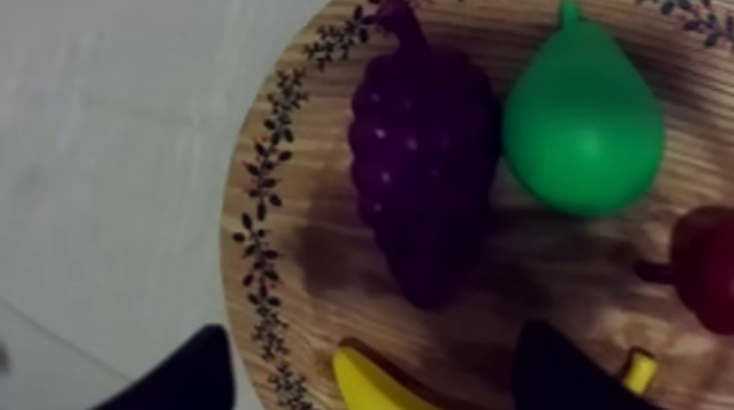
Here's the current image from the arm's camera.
[INFO] camera-to-point 425,15 distance: 0.267 m
[INFO] point 300,82 or point 587,187 in front: point 587,187
[INFO] point 603,15 range from camera: 0.237 m
[INFO] point 186,118 camera range: 0.326 m
[INFO] lens-to-point 703,107 distance: 0.224 m
[INFO] camera range to point 537,152: 0.204 m
